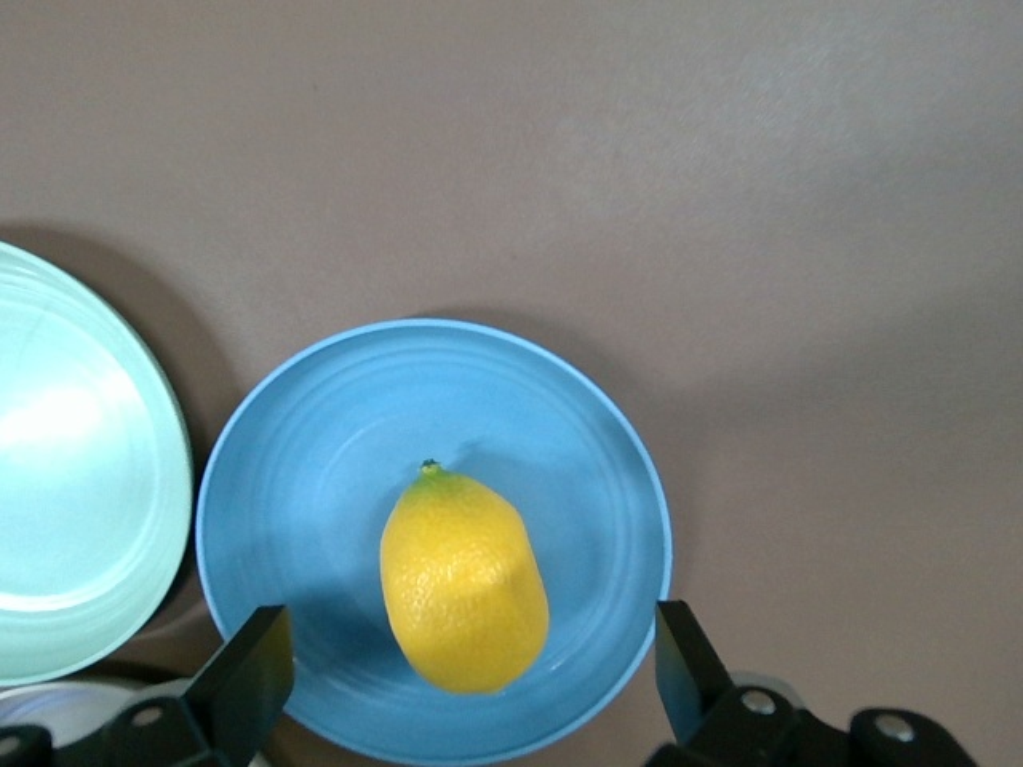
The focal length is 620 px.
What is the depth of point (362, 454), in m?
0.267
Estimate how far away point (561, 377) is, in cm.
24.5
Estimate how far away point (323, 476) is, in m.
0.269
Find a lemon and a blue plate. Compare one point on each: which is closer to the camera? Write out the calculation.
Lemon: pixel (465, 580), depth ≈ 21.9 cm
Blue plate: pixel (306, 481), depth ≈ 26.9 cm
Compare the depths: 21.9 < 26.9
Answer: lemon
